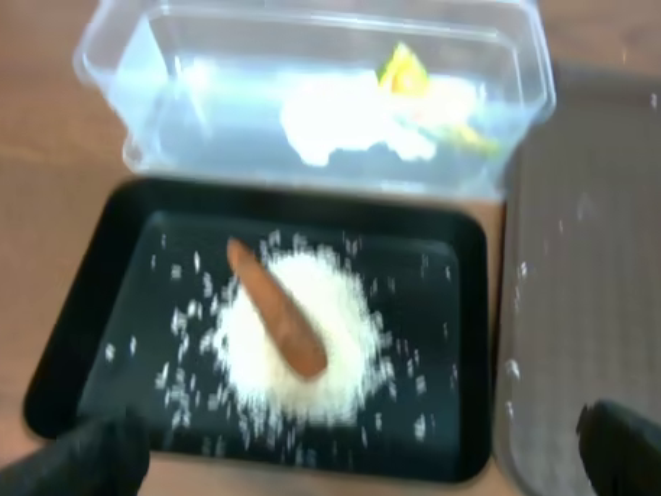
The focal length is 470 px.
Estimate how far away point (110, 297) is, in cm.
33.2
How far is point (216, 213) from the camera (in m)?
0.368
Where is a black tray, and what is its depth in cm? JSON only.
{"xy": [169, 219], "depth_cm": 36.9}
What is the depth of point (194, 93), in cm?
32.2
